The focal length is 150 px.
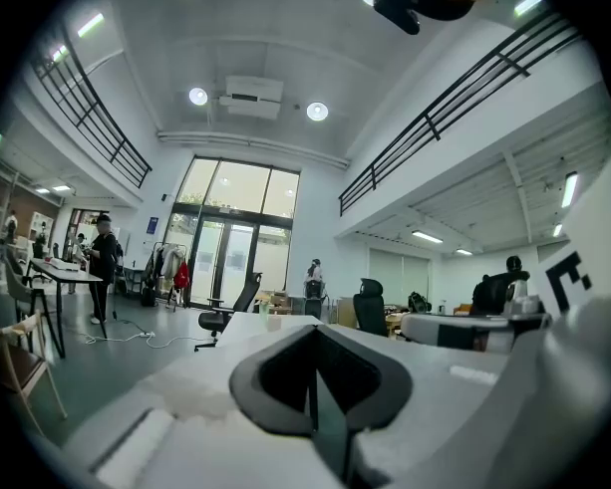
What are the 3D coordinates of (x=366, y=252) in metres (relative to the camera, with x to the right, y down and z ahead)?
(1.810, 0.235, 4.273)

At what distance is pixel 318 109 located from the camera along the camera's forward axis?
2.88 meters

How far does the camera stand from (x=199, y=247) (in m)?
3.57

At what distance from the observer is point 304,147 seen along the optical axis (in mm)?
4011

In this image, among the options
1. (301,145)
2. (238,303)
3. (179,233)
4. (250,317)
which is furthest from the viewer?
(301,145)

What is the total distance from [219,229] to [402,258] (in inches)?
228.91

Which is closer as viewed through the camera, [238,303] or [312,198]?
[238,303]

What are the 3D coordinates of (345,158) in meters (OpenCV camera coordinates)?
(1.215, -2.661, 4.201)

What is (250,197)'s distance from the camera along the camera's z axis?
13.562 ft

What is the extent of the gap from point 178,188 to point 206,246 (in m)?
2.03

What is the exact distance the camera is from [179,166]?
11.404 feet

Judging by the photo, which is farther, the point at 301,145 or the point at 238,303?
the point at 301,145

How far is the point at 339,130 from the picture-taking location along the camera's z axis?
399.6 cm

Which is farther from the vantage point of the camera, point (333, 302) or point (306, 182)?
point (306, 182)

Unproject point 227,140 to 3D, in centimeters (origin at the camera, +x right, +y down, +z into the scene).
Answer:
(-230.5, -306.5, 367.6)

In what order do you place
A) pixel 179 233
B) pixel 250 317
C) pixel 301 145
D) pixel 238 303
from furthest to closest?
pixel 301 145 > pixel 179 233 > pixel 238 303 > pixel 250 317

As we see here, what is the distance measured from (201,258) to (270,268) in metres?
1.87

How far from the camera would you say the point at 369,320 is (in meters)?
1.12

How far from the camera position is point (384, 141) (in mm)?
2675

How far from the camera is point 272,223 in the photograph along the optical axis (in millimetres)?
4075

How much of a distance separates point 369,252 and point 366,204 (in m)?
1.85

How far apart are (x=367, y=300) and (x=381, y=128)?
12.500 feet

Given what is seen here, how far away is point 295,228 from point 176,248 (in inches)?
118.97
